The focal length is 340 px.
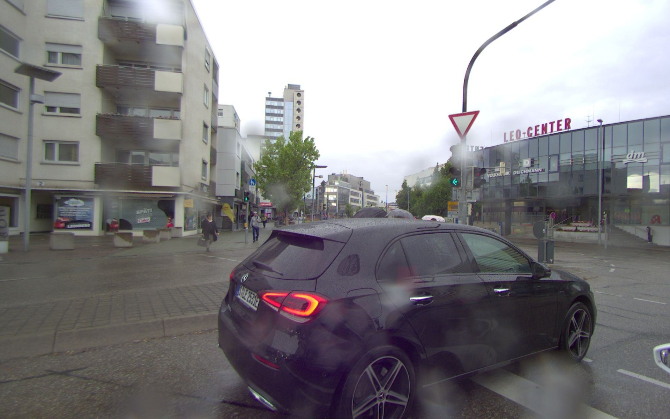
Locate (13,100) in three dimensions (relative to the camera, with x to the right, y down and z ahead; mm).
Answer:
(-18649, -6186, 19751)

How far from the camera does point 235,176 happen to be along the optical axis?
34105 mm

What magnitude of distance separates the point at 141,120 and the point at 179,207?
5.40 metres

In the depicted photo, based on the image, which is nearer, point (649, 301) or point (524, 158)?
point (649, 301)

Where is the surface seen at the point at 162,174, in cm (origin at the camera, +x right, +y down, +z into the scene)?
(-1056, -215, 2068)

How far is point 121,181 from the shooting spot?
20.3 metres

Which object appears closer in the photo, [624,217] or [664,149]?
[664,149]

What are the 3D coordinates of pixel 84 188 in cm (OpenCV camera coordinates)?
(-1489, -133, 2019)

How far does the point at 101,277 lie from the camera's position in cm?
2066

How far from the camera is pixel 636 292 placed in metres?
7.55

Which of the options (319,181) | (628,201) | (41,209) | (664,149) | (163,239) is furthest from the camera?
(628,201)

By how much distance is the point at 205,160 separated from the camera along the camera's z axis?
26997mm

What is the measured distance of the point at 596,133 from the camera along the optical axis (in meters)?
35.9

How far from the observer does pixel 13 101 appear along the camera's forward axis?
65.0 feet

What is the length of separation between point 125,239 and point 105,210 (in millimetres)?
9026

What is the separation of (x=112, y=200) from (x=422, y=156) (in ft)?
65.6

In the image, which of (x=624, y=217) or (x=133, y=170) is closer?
(x=133, y=170)

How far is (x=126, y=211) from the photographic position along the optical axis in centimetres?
2079

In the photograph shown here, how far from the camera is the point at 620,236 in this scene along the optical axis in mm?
36638

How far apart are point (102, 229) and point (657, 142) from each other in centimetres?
4687

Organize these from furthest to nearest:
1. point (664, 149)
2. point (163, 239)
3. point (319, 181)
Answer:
point (664, 149), point (319, 181), point (163, 239)

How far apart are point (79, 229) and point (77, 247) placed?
926 centimetres

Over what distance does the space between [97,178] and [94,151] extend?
1640 mm
